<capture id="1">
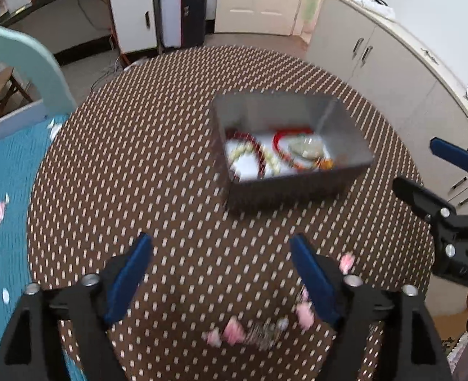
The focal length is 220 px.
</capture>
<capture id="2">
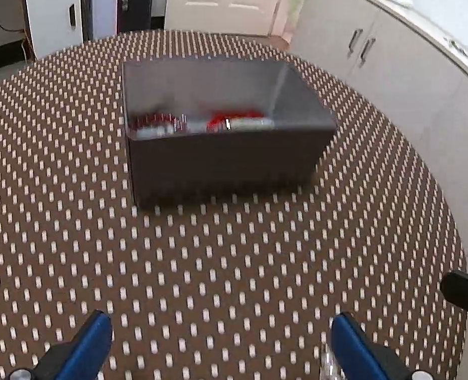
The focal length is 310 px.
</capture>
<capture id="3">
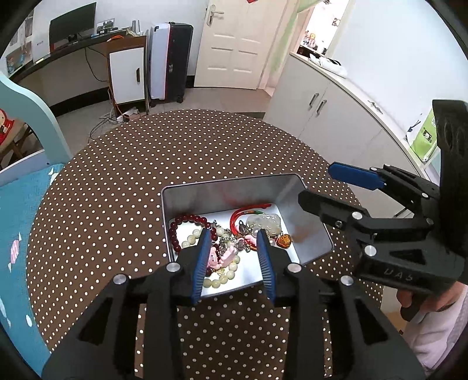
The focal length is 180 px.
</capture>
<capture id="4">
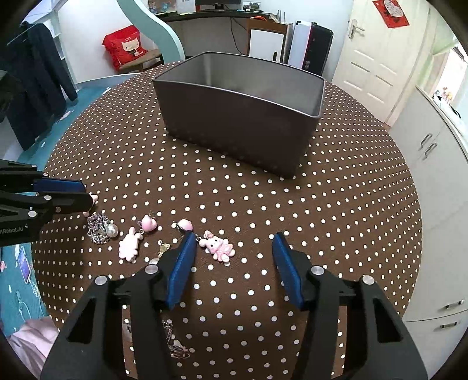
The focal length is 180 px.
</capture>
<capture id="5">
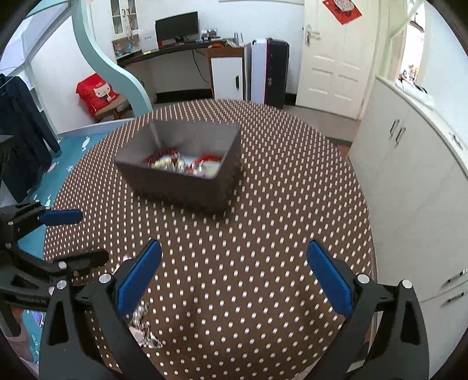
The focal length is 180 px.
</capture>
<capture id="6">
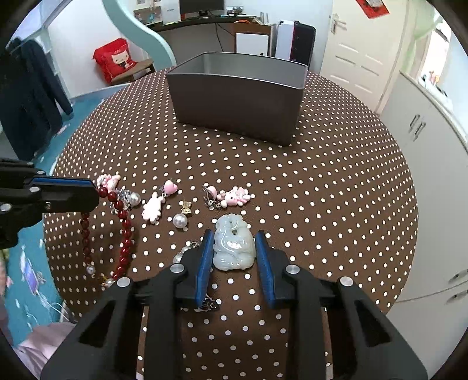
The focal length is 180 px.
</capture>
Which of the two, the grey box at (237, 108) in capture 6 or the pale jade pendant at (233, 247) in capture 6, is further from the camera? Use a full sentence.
Of the pair the grey box at (237, 108) in capture 6 and the pale jade pendant at (233, 247) in capture 6, the one farther out is the grey box.
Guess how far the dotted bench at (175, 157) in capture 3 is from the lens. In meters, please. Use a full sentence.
The camera depth at the dotted bench at (175, 157) in capture 3 is 0.251 meters.
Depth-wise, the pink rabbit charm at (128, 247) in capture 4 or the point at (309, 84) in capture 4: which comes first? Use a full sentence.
Of the pink rabbit charm at (128, 247) in capture 4 and the point at (309, 84) in capture 4, the camera is closer to the pink rabbit charm at (128, 247) in capture 4.
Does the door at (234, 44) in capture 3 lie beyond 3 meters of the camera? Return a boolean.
False
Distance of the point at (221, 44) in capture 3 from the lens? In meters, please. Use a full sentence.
The estimated depth of the point at (221, 44) in capture 3 from the camera is 1.432 meters.
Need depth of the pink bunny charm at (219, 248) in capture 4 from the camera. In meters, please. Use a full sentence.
The camera is separated from the pink bunny charm at (219, 248) in capture 4 by 0.120 meters.
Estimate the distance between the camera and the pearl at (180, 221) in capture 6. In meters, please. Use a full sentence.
The pearl at (180, 221) in capture 6 lies at roughly 0.129 meters from the camera.
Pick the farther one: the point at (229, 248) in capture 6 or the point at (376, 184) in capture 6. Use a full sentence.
Looking at the point at (229, 248) in capture 6 and the point at (376, 184) in capture 6, the one further back is the point at (376, 184) in capture 6.
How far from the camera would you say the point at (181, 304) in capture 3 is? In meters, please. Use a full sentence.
The point at (181, 304) in capture 3 is at a depth of 0.064 meters.
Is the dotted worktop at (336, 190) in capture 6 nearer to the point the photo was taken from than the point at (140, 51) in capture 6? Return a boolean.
True
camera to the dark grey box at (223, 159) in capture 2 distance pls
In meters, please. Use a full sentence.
The estimated depth of the dark grey box at (223, 159) in capture 2 from the camera is 0.197 meters.
